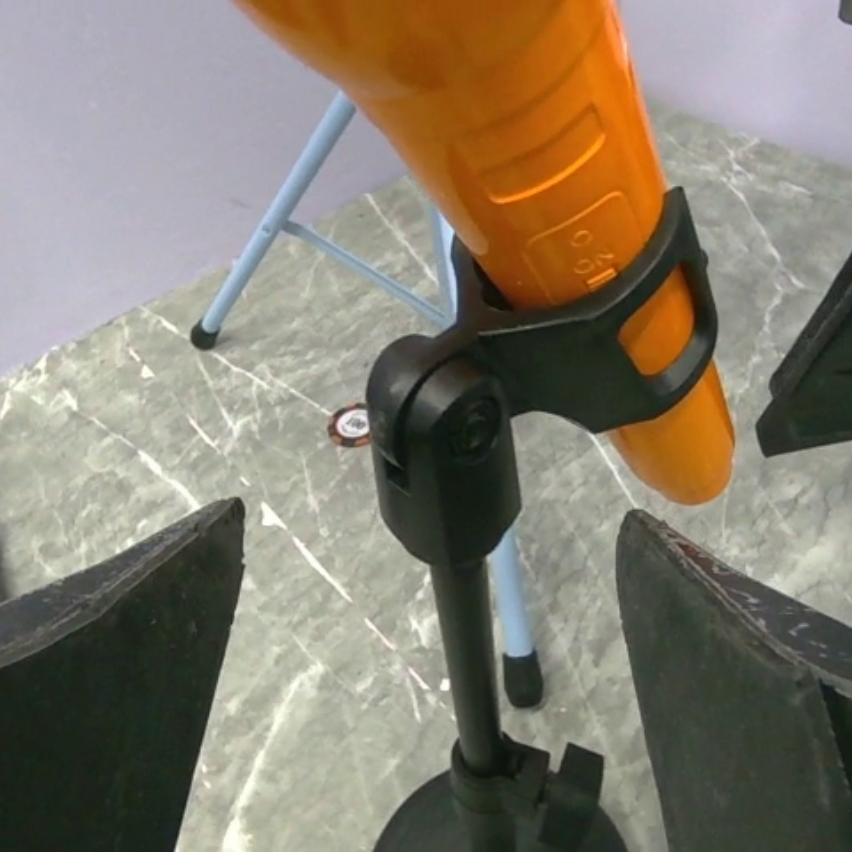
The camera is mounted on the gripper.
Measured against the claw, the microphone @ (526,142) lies right.
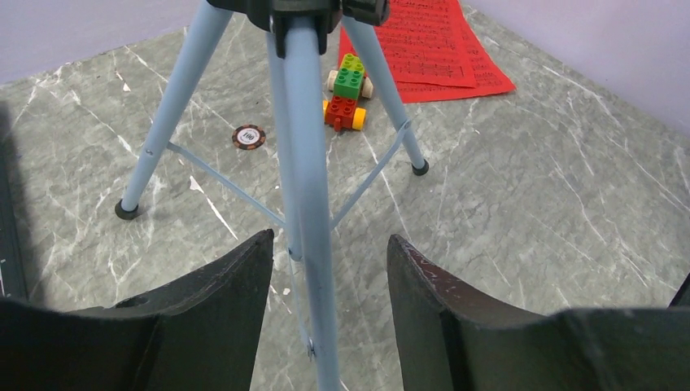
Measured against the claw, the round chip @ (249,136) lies left.
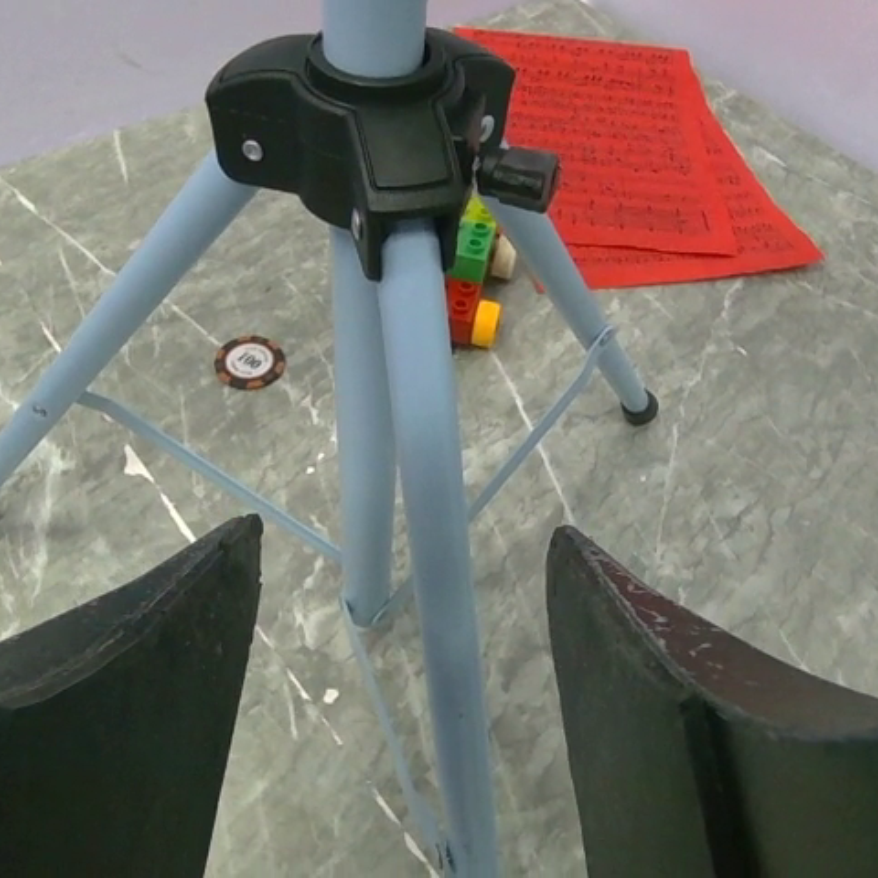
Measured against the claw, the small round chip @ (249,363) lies left.
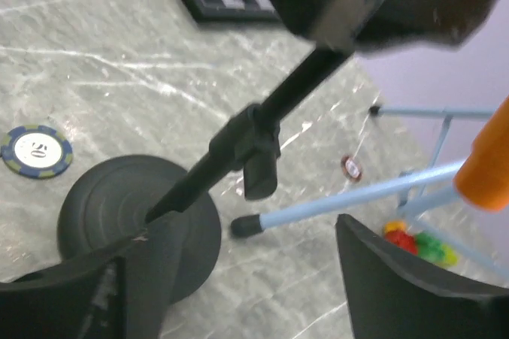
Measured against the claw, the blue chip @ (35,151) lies left.
